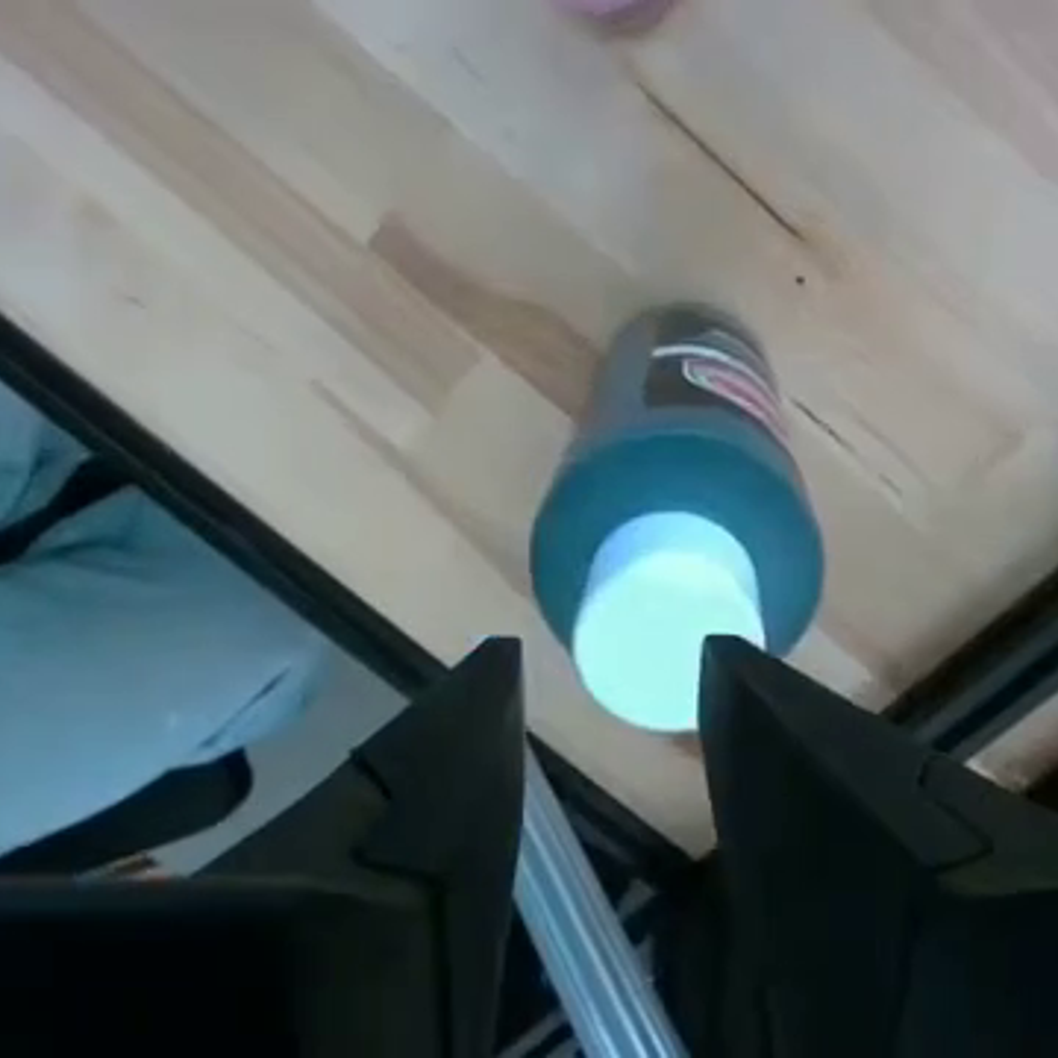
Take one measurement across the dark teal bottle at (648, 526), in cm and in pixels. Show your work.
Physical size ≈ 4.6 cm
Opposite edges: (530, 561), (801, 482)
Apparent size = √((801 - 530)² + (561 - 482)²) = 282 px
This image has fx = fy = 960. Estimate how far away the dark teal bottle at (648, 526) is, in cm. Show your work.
Distance from the camera = focal length × physical size / apparent size = 960 × 4.6 / 282 = 15.7 cm
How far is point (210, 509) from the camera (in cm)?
32.5
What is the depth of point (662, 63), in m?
0.253
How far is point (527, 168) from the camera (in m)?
0.268
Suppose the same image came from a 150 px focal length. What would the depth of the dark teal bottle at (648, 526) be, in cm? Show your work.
Distance from the camera = focal length × physical size / apparent size = 150 × 4.6 / 282 = 2.4 cm
